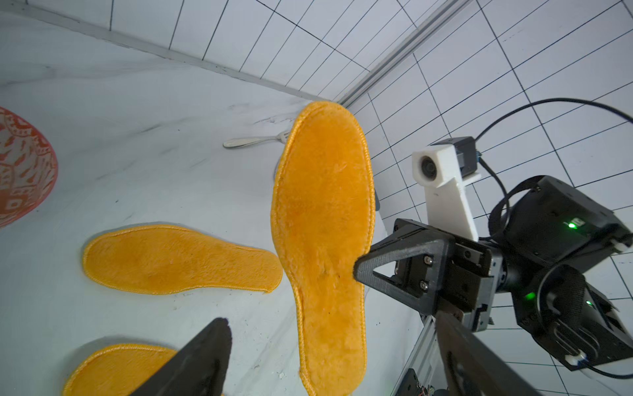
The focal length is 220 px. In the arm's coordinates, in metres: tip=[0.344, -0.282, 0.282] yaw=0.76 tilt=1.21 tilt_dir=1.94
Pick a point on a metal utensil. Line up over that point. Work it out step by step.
Metal utensil: pixel (253, 140)
Spot straight below the gripper: (164, 342)
Offset right in the image ≈ 0.041 m
Offset up in the image ≈ 0.326 m
Image right, in the arm's axes = (cos(yaw), sin(yaw)) = (cos(0.76), sin(0.76)) = (0.725, 0.689)
Image up, in the arm's axes = (-sin(yaw), cos(yaw)) = (-0.689, 0.725)
Move = offset right × image right + offset up × image up = 0.041 × (0.725, 0.689) + 0.326 × (-0.689, 0.725) = (-0.195, 0.265) m
New position = tip + move = (0.344, -0.282) + (-0.195, 0.265) = (0.149, -0.017) m
Length of the move = √((-0.195)² + 0.265²) = 0.329 m
Lined up to begin with (within 0.02 m)? 0.329 ≥ 0.02, so no
